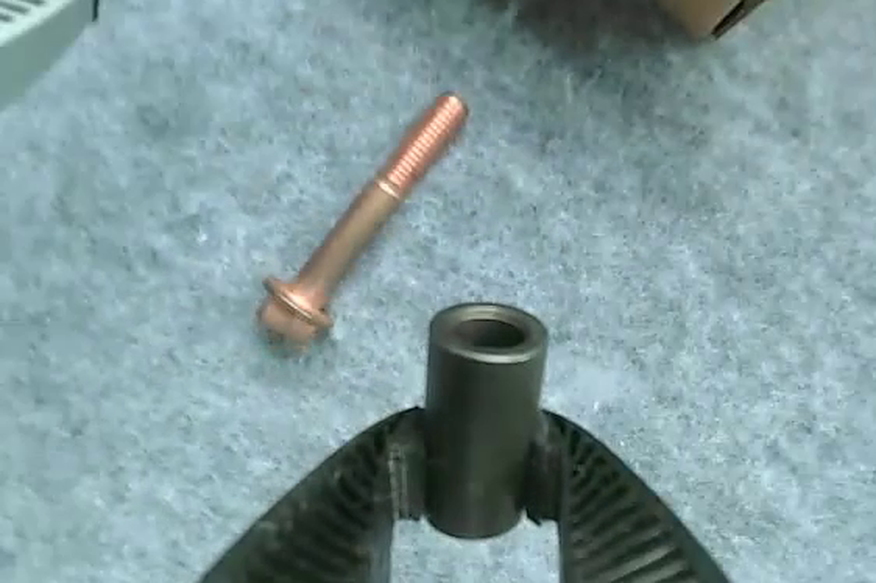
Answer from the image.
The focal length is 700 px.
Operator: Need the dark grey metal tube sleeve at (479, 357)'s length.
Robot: 1.4 inches.
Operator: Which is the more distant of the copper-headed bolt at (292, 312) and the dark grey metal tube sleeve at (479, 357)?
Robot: The copper-headed bolt.
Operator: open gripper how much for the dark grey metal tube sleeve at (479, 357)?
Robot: 0.7 inches.
